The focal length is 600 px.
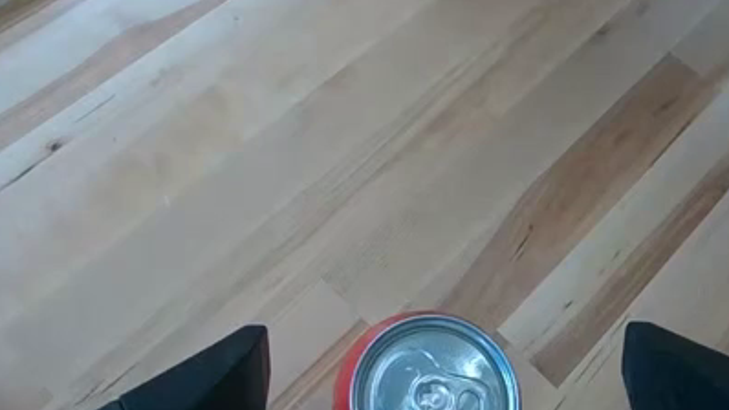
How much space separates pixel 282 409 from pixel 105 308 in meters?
0.107

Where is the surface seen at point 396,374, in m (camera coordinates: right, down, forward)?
(0.010, 0.054, 0.185)

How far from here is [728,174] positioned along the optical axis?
359mm

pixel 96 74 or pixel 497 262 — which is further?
pixel 96 74

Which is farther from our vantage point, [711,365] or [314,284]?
[314,284]

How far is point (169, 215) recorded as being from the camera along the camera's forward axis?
33.4 cm

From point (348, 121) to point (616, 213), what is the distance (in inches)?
6.65

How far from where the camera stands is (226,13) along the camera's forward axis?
1.285 feet

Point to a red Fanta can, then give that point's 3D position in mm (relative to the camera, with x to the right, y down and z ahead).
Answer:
(427, 403), at (20, 63, 181)

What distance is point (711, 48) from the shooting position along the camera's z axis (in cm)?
39.9

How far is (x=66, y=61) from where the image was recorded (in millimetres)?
372

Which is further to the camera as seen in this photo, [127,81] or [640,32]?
[640,32]

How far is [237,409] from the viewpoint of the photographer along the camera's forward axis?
8.9cm

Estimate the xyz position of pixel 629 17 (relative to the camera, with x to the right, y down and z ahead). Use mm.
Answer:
(182, -128, 407)

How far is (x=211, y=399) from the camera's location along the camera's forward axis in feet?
0.261

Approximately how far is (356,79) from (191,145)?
10.7cm

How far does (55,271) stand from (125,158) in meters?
0.073

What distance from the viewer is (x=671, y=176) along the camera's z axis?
0.357 meters
